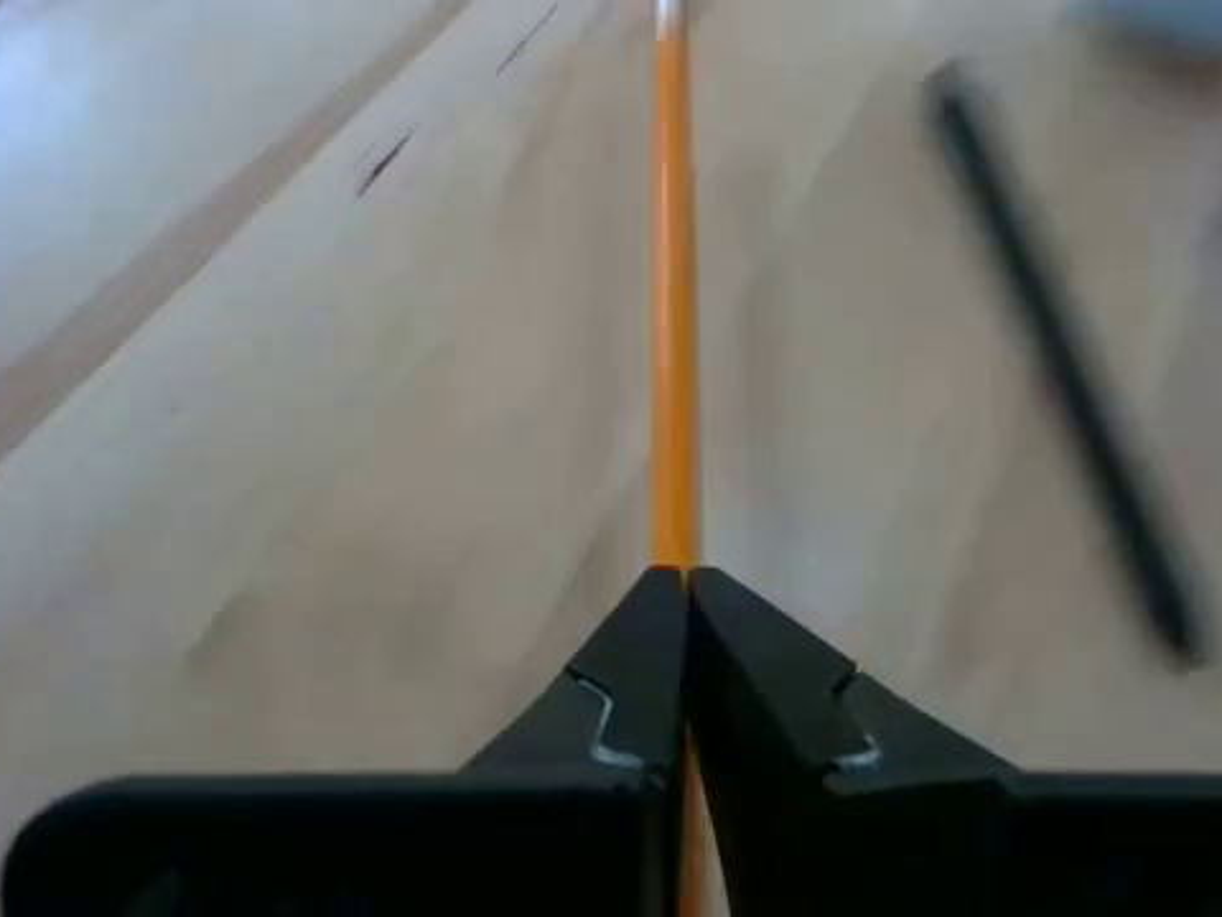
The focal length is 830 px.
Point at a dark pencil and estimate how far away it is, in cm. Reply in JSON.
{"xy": [1146, 551], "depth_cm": 16.4}
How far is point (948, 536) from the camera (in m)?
0.16
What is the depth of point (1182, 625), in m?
0.16
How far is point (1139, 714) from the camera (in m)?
0.15
